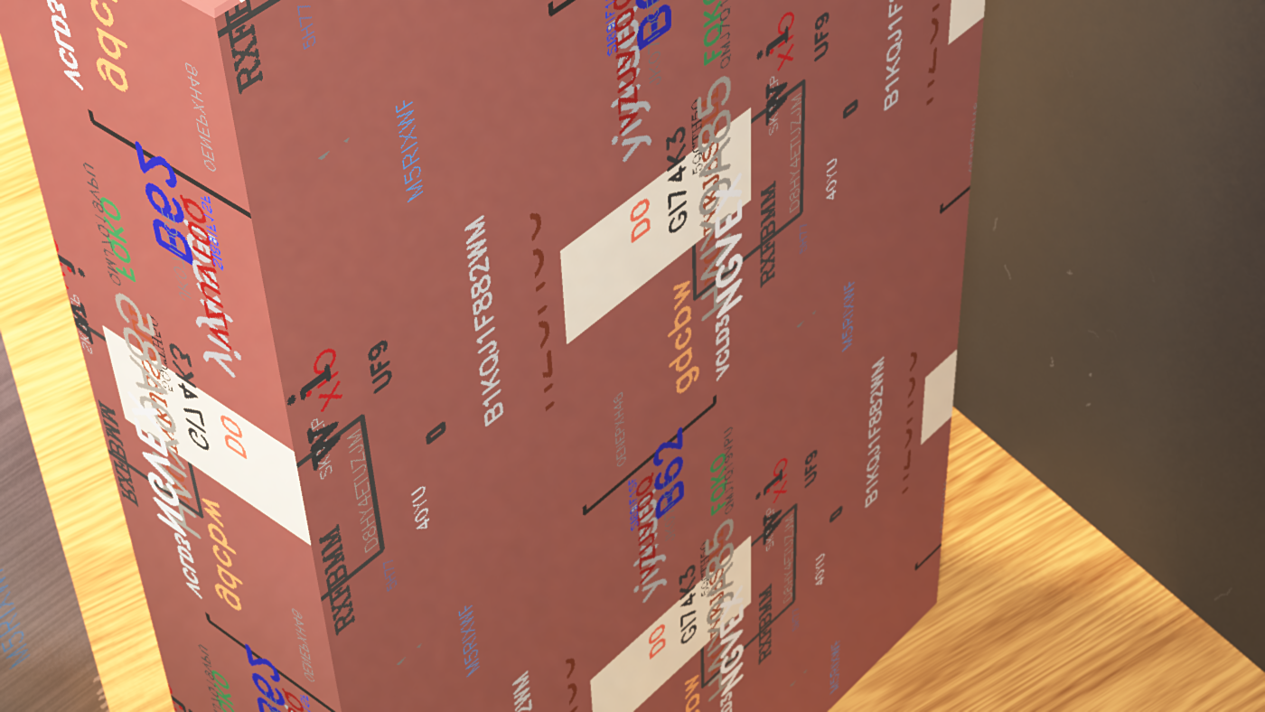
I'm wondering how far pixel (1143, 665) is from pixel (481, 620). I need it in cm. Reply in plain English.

Around 22.3 centimeters.

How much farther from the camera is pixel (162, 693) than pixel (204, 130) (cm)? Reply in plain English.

Something like 26.5 centimeters.

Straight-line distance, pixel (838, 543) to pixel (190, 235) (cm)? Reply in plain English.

Straight line: 23.2 centimeters.

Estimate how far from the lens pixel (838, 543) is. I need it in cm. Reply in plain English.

Roughly 55.6 centimeters.

